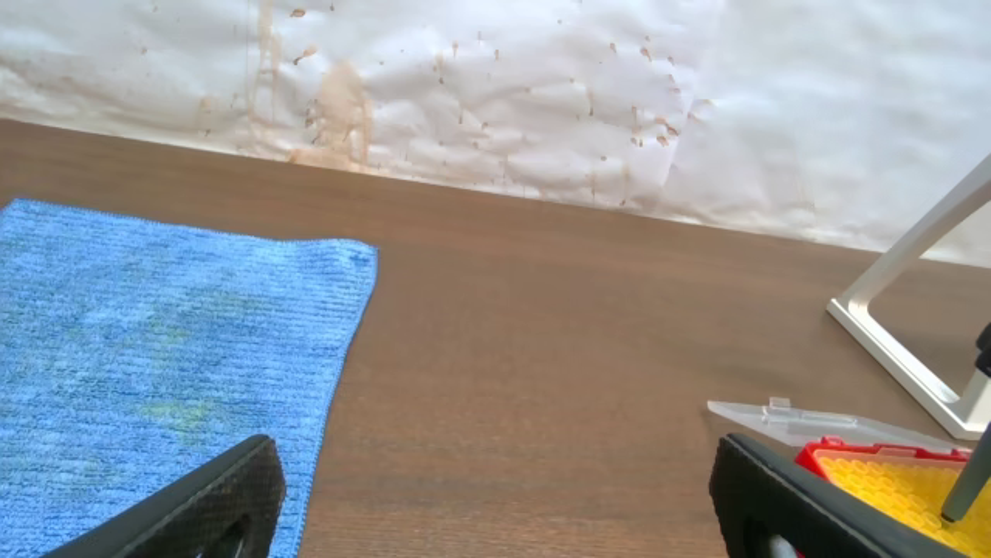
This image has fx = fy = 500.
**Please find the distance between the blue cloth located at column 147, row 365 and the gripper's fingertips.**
It's 28.5 cm.

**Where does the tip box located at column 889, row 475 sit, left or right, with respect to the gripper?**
Pretty sure it's right.

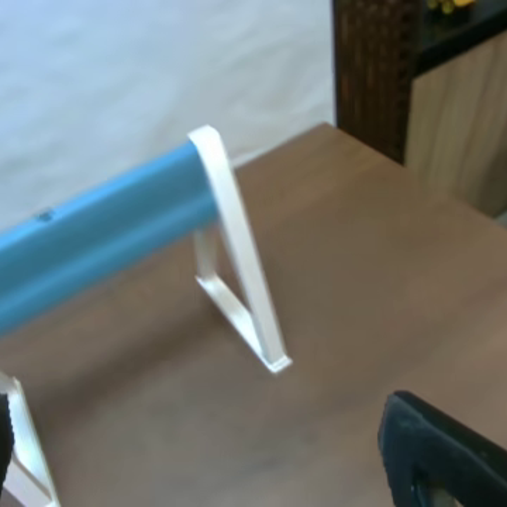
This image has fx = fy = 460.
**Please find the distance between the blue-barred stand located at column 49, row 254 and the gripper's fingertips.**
It's 28.2 cm.

